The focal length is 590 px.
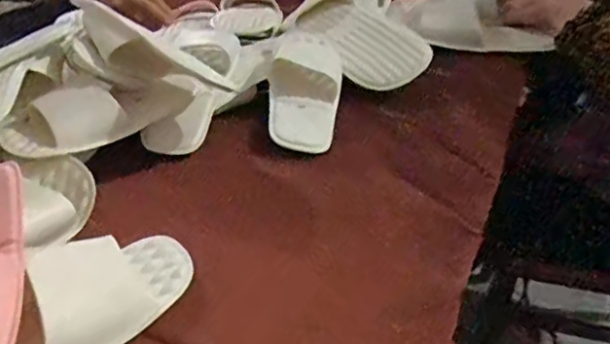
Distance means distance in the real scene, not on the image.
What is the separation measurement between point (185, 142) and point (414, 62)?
1.048ft

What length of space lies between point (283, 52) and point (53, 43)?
0.304 metres

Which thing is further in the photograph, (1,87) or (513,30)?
(513,30)

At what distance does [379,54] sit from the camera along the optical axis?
2.687ft

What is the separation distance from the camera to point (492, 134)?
73.3 centimetres

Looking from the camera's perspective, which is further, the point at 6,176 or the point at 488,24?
the point at 488,24

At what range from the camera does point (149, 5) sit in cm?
95.5

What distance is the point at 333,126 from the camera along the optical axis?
0.753 metres

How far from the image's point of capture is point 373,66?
812 millimetres

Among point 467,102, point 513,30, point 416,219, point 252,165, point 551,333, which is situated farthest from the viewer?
point 551,333

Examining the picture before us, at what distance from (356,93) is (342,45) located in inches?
3.54

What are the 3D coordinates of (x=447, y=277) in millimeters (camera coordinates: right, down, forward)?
(132, 97, 555)

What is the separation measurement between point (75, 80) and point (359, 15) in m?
0.417

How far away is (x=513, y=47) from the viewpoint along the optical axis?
0.924m

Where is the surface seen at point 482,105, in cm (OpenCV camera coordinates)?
(22.8, -8.5, 76.9)

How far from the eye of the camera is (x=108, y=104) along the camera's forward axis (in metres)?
0.652

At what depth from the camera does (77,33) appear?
0.693 meters

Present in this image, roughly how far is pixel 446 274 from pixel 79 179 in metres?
0.380

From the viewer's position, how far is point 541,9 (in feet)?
3.030

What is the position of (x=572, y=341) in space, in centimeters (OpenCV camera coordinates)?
(50.1, 31.7, 112.7)

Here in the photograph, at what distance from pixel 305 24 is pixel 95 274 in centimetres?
52.1

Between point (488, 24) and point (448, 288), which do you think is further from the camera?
point (488, 24)

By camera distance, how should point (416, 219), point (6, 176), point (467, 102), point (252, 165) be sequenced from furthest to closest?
point (467, 102) > point (252, 165) > point (416, 219) > point (6, 176)
